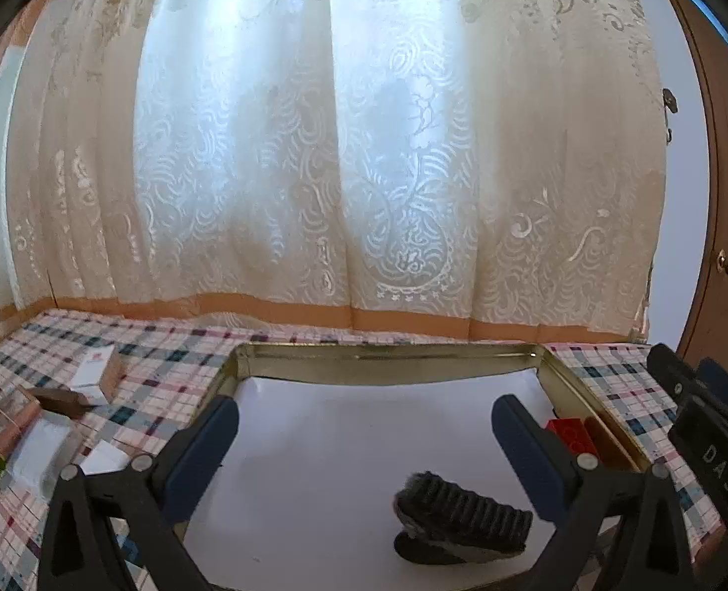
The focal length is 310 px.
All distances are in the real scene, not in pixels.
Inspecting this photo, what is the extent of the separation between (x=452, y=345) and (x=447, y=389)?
1.59 inches

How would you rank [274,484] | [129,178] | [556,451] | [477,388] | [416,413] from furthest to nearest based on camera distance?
[129,178]
[477,388]
[416,413]
[274,484]
[556,451]

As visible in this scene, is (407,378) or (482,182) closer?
(407,378)

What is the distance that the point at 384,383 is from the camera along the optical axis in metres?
0.266

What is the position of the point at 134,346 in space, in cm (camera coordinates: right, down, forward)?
(-29.5, 6.2, 30.5)

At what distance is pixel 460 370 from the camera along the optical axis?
10.66 inches

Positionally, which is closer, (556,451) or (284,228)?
(556,451)

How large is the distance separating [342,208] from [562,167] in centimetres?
26.4

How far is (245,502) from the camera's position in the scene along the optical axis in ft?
0.474

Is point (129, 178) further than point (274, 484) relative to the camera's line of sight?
Yes

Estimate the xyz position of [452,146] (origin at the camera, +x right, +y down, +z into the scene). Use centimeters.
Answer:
(9.0, -15.5, 27.8)

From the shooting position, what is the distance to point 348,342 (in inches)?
14.05

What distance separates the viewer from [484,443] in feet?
0.664

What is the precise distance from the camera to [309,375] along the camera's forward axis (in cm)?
25.8

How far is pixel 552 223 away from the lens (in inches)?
12.07

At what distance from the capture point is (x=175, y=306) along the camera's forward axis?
14.52 inches

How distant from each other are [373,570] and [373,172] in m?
0.338

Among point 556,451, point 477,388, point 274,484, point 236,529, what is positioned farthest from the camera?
point 477,388

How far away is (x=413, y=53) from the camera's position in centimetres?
23.9

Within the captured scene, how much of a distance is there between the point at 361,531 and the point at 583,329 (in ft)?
1.333

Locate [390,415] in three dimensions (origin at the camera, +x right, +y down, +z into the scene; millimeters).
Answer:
(21, 98, 234)

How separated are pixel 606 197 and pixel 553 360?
0.749 ft
